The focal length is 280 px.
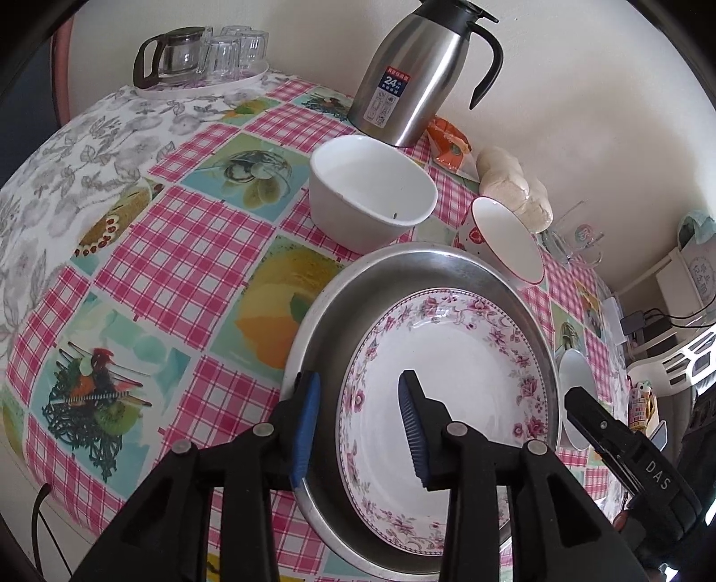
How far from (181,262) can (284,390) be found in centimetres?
14.5

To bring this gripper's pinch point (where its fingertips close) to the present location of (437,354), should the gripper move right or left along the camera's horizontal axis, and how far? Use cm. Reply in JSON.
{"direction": "right", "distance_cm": 5.8}

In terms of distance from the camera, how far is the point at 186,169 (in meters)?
0.219

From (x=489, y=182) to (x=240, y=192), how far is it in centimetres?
34.8

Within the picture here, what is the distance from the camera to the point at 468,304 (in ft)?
0.620

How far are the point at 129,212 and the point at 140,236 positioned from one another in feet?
0.125

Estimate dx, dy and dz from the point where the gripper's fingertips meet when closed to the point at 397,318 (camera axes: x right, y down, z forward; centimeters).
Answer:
(2.4, -2.8, 3.3)

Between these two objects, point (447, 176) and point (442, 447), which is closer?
point (442, 447)

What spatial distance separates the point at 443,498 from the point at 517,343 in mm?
133

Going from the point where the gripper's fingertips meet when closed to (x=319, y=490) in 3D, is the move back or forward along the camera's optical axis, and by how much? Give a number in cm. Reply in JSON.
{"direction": "back", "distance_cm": 2.4}

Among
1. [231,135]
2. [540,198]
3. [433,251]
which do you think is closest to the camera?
[433,251]

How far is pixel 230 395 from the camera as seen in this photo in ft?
0.524

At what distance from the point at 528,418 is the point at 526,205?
340mm

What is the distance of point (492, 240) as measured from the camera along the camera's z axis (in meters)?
0.311

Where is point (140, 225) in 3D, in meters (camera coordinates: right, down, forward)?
(-0.191, -0.073, 0.179)

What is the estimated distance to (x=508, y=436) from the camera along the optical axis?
18.2 centimetres

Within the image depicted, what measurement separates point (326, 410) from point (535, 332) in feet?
0.632

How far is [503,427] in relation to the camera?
185 millimetres

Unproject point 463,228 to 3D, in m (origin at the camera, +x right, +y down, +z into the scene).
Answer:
(0.107, -0.081, 0.254)

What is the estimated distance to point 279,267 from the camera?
21.3cm

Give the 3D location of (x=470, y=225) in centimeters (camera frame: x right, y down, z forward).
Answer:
(10.9, -8.0, 24.1)

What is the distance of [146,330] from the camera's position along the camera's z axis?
0.500ft

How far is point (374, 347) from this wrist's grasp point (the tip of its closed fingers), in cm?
3.0

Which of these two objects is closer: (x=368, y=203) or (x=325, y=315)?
(x=325, y=315)

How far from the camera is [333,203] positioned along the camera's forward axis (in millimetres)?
195

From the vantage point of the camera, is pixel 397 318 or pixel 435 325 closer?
pixel 397 318

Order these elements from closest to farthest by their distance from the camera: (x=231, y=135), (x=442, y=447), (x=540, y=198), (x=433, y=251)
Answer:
(x=442, y=447) < (x=433, y=251) < (x=231, y=135) < (x=540, y=198)
